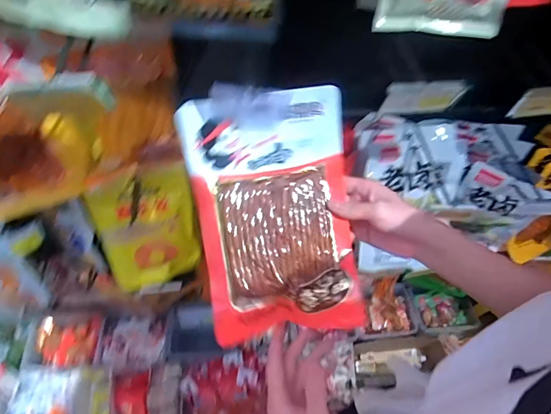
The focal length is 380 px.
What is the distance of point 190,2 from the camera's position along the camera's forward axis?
1.104 feet

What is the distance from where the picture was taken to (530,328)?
1.010 ft

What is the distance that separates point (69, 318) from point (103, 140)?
0.873 meters

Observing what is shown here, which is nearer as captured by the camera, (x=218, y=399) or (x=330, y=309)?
(x=330, y=309)

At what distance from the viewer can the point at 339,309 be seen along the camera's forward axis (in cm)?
42.5

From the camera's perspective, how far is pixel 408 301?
1.272 m

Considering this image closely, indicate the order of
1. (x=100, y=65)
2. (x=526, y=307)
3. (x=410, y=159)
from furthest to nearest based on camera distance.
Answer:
(x=410, y=159) → (x=100, y=65) → (x=526, y=307)

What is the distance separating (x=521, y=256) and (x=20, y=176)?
101.6 centimetres

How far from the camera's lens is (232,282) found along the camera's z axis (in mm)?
445

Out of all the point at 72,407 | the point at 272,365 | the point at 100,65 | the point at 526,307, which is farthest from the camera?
the point at 72,407

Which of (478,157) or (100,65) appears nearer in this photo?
(100,65)

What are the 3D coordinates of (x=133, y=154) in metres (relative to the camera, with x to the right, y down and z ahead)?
(-0.227, -0.083, 0.599)

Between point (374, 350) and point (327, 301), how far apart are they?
3.213ft

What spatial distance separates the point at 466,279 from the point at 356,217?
0.139 m

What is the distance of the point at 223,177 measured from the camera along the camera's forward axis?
1.436ft

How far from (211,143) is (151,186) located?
0.304 meters

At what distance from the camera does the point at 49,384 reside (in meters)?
1.035

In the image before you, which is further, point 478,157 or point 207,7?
point 478,157

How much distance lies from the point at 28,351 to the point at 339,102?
1147 millimetres

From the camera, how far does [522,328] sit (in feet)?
1.034

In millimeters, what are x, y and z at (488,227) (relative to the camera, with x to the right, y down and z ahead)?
(465, 44, 824)

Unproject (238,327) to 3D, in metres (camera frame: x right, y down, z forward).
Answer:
(-0.042, 0.135, 0.420)

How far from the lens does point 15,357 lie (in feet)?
3.293
